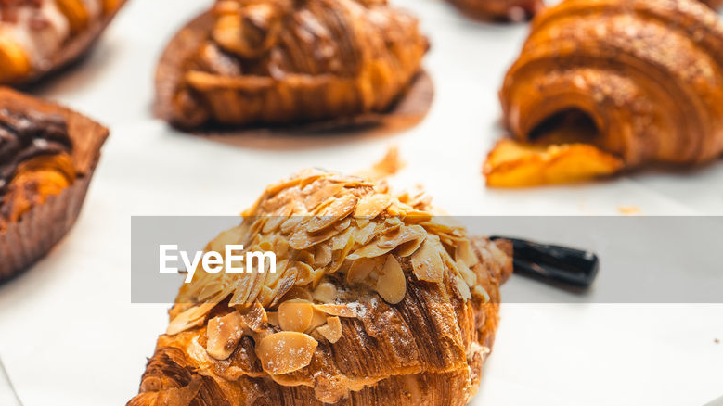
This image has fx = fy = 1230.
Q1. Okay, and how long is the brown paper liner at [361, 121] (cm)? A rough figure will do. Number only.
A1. 12

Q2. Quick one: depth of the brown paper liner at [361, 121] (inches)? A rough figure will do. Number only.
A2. 22

